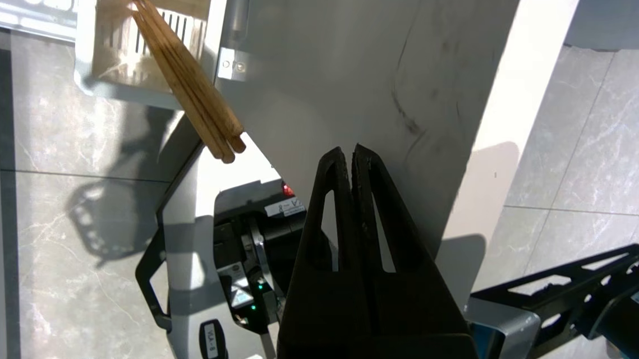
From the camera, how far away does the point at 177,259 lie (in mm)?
648

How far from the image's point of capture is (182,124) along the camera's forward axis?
80.6 centimetres

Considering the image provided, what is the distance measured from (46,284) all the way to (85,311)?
4.75 inches

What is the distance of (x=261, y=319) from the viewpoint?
78.1cm

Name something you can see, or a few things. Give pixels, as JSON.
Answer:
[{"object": "white utensil cup", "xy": [109, 55]}]

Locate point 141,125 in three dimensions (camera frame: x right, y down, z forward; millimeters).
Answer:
(-385, -116, 777)

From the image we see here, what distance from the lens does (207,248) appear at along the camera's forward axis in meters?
0.662

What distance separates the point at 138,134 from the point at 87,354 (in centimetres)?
64.2

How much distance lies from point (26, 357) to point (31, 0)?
859mm

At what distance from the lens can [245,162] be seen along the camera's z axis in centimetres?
61.9

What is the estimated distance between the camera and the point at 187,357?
0.748m

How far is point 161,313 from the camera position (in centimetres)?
70.6

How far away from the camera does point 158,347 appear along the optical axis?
104.7cm

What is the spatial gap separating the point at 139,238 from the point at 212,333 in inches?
21.52

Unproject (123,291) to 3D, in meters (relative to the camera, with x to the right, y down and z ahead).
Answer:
(-0.507, 0.290, 0.925)
